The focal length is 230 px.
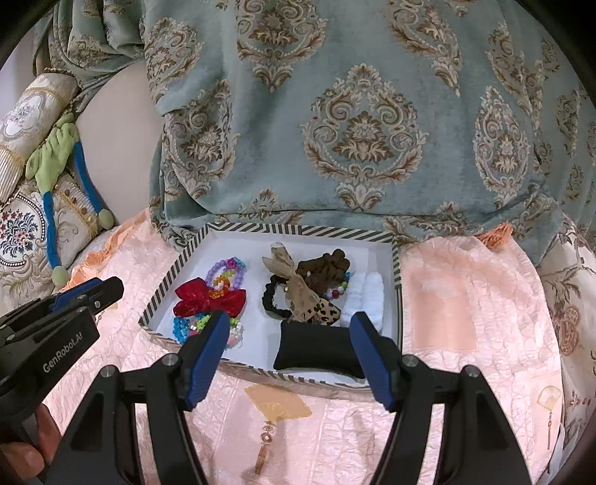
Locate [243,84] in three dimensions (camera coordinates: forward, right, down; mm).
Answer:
(301, -75, -287)

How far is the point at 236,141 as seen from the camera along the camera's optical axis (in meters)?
0.36

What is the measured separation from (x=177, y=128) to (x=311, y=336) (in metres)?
0.43

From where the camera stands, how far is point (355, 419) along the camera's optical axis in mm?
175

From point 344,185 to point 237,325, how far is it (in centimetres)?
27.0

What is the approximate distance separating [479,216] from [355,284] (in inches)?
11.92

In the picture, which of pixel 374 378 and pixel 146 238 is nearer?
pixel 374 378

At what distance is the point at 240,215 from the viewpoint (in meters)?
0.42

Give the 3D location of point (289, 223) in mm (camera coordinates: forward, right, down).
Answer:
(391, 3, -54)

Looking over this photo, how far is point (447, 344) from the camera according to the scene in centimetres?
20.9

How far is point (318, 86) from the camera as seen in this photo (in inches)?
12.25

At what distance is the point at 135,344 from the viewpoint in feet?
0.85

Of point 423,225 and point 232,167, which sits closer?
point 423,225

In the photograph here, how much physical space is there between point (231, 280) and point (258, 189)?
0.18 meters

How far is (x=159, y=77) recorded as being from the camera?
314 mm

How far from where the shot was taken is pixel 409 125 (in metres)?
0.29

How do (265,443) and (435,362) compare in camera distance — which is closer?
(265,443)
